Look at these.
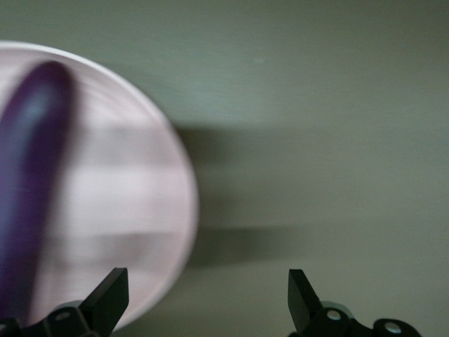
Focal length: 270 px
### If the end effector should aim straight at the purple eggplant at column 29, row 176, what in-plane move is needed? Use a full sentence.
The in-plane displacement between the gripper axis and the purple eggplant at column 29, row 176 amounts to 4.5 in left and 2.3 in up.

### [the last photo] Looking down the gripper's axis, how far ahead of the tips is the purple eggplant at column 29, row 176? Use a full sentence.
Along where the gripper points, the separation between its tips and the purple eggplant at column 29, row 176 is 0.5 in.

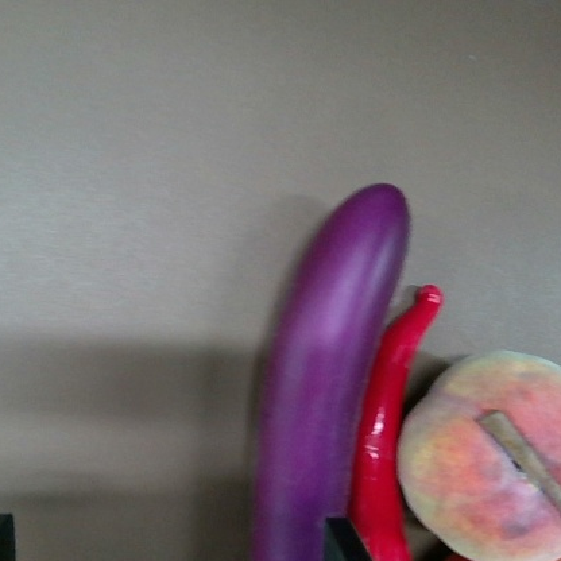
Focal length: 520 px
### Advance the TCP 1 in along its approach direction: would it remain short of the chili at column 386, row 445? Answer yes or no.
Yes

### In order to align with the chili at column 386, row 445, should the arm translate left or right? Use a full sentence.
Measured against the claw, the chili at column 386, row 445 lies right.

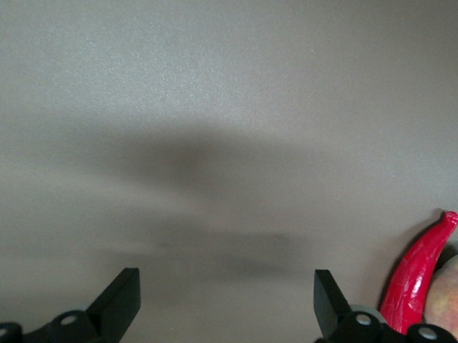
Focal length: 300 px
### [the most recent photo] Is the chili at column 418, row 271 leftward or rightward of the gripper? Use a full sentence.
In the photo, the chili at column 418, row 271 is found to the right of the gripper.

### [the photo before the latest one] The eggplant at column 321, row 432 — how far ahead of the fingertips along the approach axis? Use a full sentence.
The fingertips would draw level with the eggplant at column 321, row 432 after a forward move of 0.8 in.

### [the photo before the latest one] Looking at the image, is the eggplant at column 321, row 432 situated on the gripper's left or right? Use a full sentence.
The lateral correction needed for the eggplant at column 321, row 432 is to the right.

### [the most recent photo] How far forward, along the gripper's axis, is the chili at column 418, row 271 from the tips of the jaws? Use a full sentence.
The fingertips would draw level with the chili at column 418, row 271 after a forward move of 2.1 in.

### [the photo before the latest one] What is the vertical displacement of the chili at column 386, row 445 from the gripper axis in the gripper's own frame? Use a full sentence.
The tool-frame vertical offset from the gripper line to the chili at column 386, row 445 comes out to 0.4 in up.

